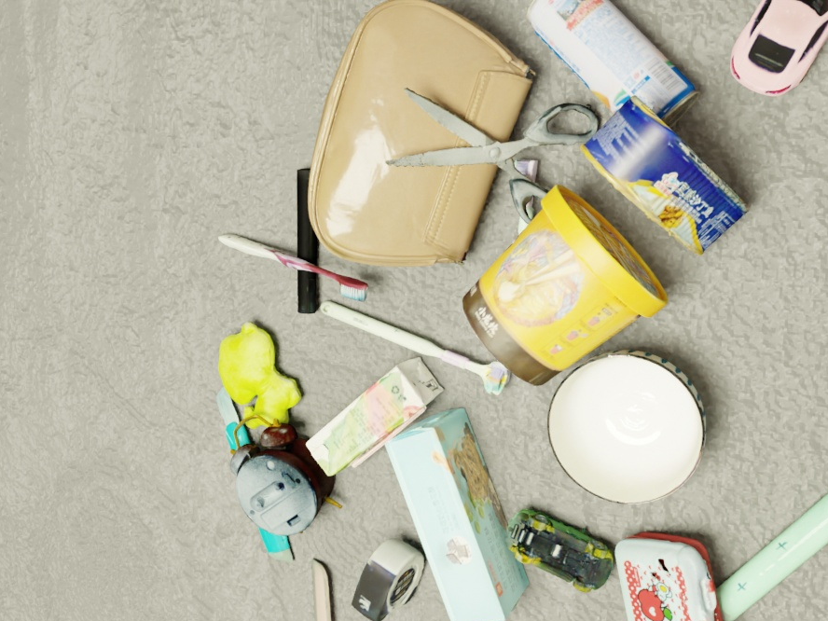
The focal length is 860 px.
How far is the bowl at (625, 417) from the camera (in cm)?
66.4
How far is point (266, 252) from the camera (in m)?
0.766
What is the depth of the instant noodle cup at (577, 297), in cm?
64.4
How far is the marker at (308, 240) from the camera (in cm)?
77.9
